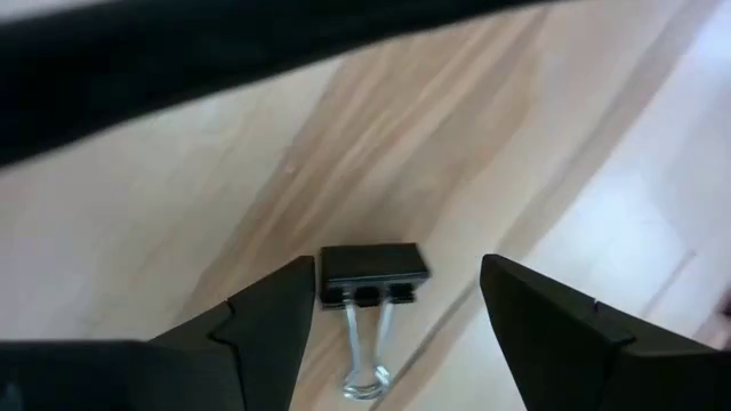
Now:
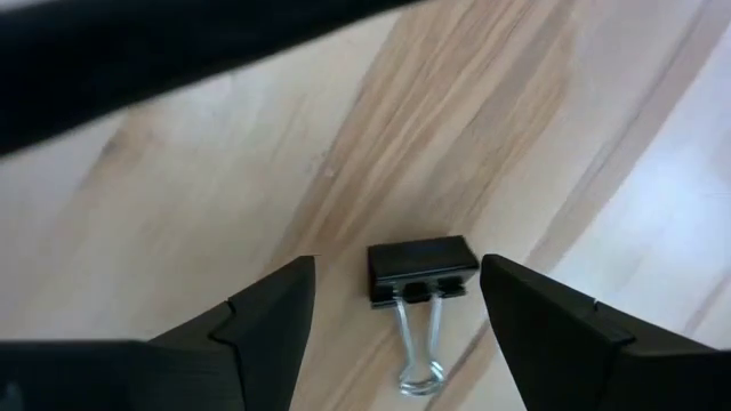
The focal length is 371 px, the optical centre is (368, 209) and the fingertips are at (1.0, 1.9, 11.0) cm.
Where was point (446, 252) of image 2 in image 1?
[399, 258]
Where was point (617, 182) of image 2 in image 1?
[570, 200]
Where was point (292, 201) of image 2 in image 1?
[248, 197]
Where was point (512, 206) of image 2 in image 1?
[467, 217]
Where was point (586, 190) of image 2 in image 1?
[543, 204]
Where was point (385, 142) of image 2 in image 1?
[348, 144]
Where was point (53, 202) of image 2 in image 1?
out of view
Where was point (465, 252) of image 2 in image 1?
[418, 260]
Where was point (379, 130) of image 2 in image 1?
[344, 132]
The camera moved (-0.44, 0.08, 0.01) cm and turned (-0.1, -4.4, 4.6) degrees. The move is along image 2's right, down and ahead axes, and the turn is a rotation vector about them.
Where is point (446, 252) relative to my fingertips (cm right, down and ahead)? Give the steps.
Match in image 1: (399, 258)
Lens distortion: small
Corrected for the turn = (399, 258) rotated by (0.1, 4.4, -4.6) degrees = (432, 254)
Shift in x = 432 - 446 = -14 px
Pixels from centre = 432 - 368 = 64 px
Depth = (focal length * move right - pixels from centre * move ahead) / shift = (371 * (-0.44) - 64 * 0.01) / (-14) = (-163.24 - 0.64) / (-14) = -163.88 / (-14) = 11.7 cm
Right of the camera = (x - centre x) * depth / focal length = (446 - 368) * 11.7 / 371 = 2.5 cm
Down from the camera = (y - centre y) * depth / focal length = (252 - 209) * 11.7 / 371 = 1.4 cm
Offset = (right, down, depth) - fingertips = (2.5, 1.4, 11.7) - (1.0, 1.9, 11.0) = (1.5, -0.5, 0.7) cm
If I closed now, would that point be between the fingertips? maybe
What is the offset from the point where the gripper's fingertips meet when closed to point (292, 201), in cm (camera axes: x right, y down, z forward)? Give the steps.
Match in image 1: (248, 197)
Lens distortion: small
Corrected for the turn = (248, 197) rotated by (0.1, 4.4, -4.6) degrees = (278, 205)
Shift in x = 278 - 292 = -14 px
Pixels from centre = 278 - 368 = -90 px
Depth = (focal length * move right - pixels from centre * move ahead) / shift = (371 * (-0.44) - (-90) * 0.01) / (-14) = (-163.24 - (-0.9)) / (-14) = -162.34 / (-14) = 11.6 cm
Right of the camera = (x - centre x) * depth / focal length = (292 - 368) * 11.6 / 371 = -2.4 cm
Down from the camera = (y - centre y) * depth / focal length = (201 - 209) * 11.6 / 371 = -0.3 cm
Offset = (right, down, depth) - fingertips = (-2.4, -0.3, 11.6) - (1.0, 1.9, 11.0) = (-3.4, -2.2, 0.6) cm
If I closed now, would that point be between the fingertips? no
